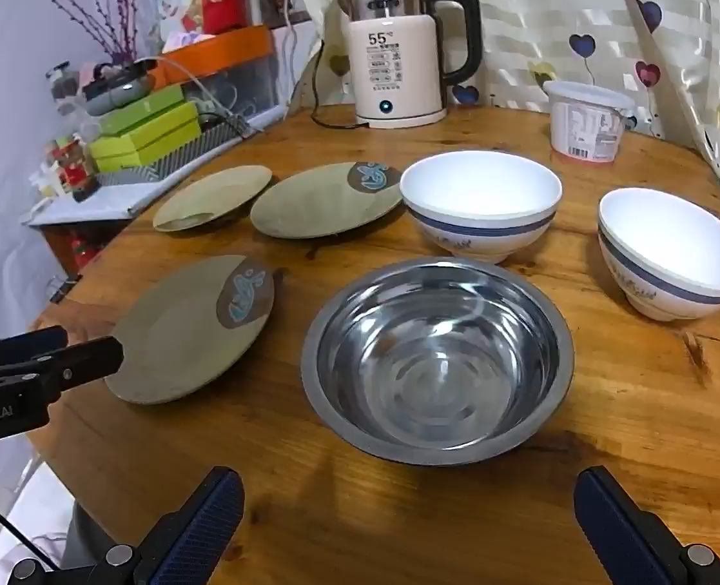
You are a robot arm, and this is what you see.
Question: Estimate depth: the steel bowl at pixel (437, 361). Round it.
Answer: About 21 centimeters.

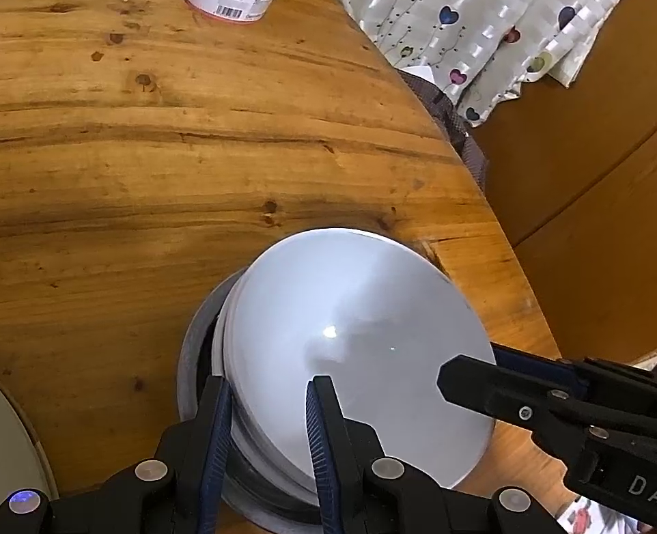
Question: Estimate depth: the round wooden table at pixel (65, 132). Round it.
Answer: About 21 centimeters.

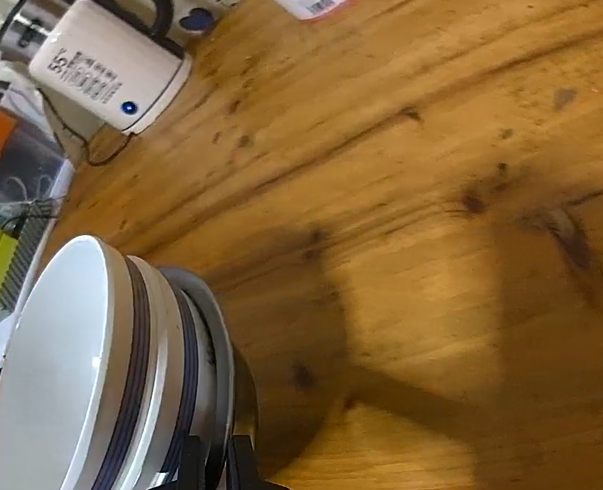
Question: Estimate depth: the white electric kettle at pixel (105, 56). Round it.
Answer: About 46 centimeters.

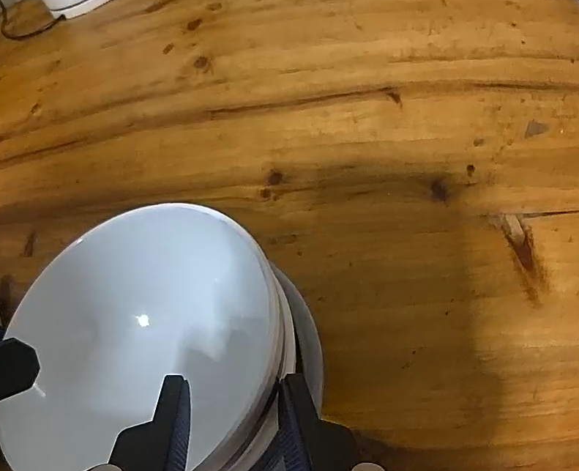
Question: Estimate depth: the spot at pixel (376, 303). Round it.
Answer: About 20 centimeters.

